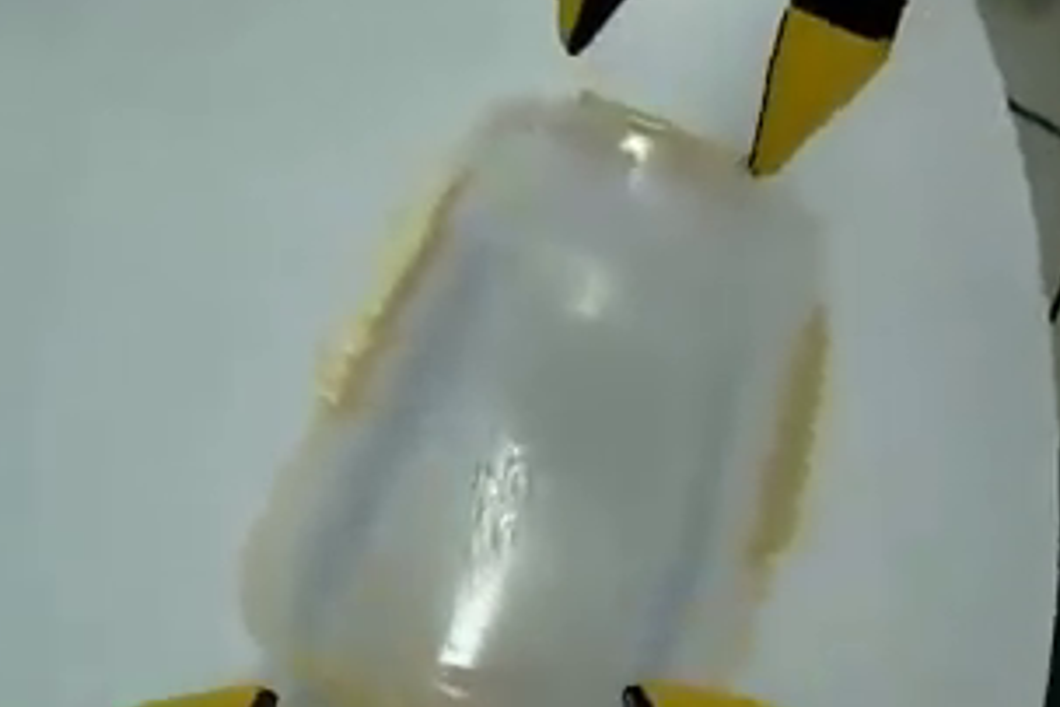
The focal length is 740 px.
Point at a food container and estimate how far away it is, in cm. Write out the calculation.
Position in the image: (530, 512)
Endpoints: (342, 352), (790, 531)
Size in the image = √((790 − 342)² + (531 − 352)²) = 482 px
Real size ≈ 16.6 cm
Depth = focal length × real size ÷ size in the image = 740 × 16.6 ÷ 482 = 25.5 cm
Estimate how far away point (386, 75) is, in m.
0.32
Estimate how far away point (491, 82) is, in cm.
32.2
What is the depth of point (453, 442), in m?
0.24
